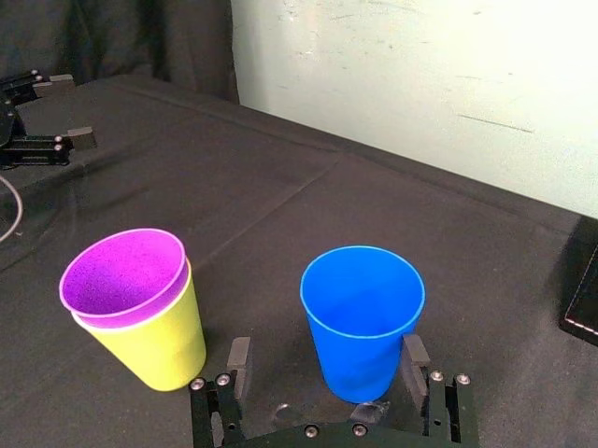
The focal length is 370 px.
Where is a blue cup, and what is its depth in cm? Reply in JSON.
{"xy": [362, 293], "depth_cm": 23.3}
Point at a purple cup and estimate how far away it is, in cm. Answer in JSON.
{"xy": [127, 275], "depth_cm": 22.5}
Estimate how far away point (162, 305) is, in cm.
18.2
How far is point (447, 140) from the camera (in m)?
0.676
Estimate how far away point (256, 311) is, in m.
0.283
